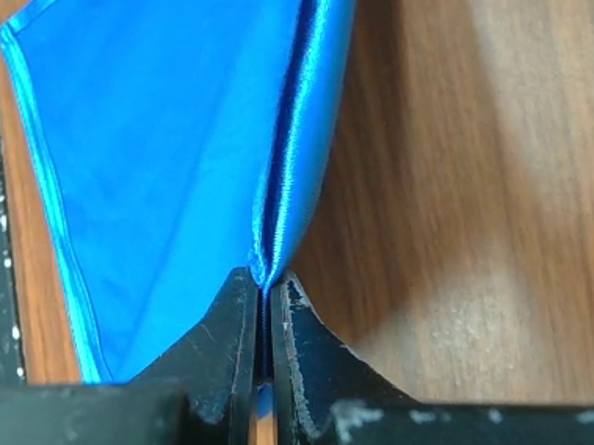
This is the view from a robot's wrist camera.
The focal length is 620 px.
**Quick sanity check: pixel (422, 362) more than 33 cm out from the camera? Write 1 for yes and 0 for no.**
0

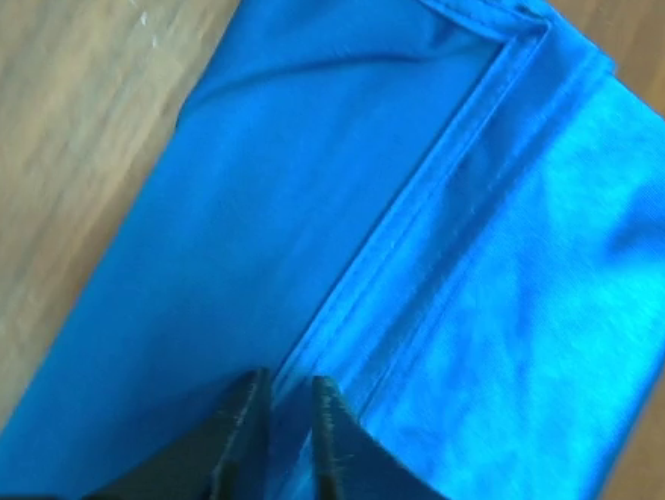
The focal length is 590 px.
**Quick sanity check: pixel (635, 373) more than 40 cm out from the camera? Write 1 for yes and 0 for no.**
0

